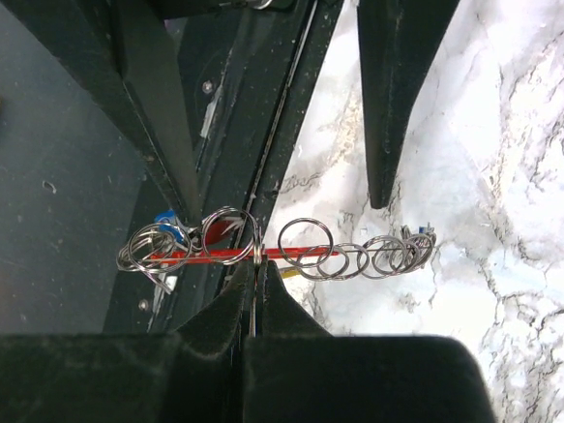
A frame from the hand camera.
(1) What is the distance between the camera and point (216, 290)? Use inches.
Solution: 15.1 in
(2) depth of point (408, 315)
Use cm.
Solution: 31.7 cm
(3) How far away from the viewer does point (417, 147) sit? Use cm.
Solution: 31.8 cm
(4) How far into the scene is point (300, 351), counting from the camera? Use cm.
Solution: 3.3 cm
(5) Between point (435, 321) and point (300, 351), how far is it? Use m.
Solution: 0.313 m
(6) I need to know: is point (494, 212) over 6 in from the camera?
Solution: Yes
